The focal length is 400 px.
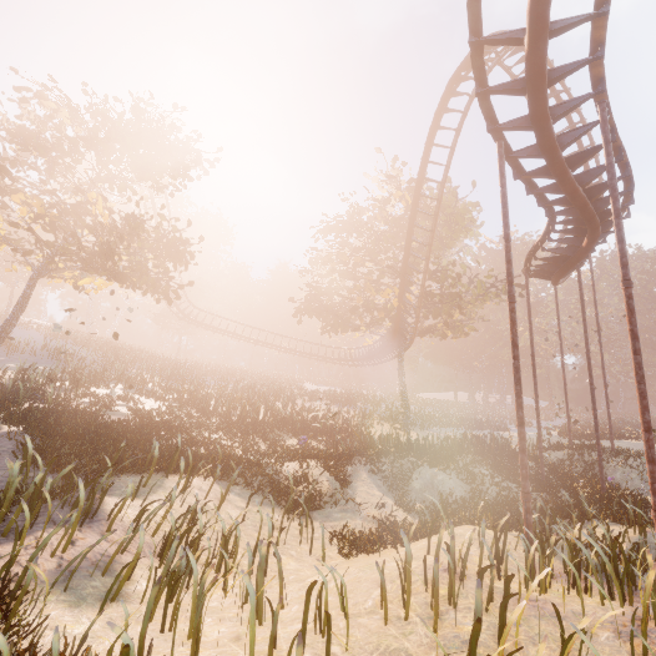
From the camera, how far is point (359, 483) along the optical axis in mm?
14613

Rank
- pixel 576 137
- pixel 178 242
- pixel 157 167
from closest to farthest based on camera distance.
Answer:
pixel 576 137 < pixel 157 167 < pixel 178 242

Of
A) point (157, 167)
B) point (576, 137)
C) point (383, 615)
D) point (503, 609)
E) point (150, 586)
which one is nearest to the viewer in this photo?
point (503, 609)

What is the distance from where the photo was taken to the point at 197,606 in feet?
15.9

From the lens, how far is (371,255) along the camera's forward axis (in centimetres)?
2826

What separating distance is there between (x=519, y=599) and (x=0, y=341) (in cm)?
2274

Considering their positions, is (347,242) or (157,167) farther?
(347,242)

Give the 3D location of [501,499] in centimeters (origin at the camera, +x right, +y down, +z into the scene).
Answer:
(632, 615, 1425)

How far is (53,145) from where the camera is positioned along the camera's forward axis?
66.6 ft

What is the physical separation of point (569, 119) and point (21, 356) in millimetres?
39301

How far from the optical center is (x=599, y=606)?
5.95 metres

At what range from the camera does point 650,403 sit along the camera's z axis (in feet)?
209

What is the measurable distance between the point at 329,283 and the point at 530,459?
20.0 m

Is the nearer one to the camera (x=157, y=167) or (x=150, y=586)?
(x=150, y=586)

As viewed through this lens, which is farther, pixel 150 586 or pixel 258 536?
pixel 258 536

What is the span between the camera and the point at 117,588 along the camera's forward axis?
6042 mm

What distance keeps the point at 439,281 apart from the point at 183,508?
2185cm

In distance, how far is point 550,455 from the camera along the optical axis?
21358 mm

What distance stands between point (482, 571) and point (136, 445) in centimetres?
1101

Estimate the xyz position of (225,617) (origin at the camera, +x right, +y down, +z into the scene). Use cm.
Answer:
(-150, 431, 624)

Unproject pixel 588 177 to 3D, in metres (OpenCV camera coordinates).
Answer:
(6.47, -3.74, 9.36)

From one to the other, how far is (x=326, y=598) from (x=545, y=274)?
52.3ft

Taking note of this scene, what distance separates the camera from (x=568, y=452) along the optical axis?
67.9 ft
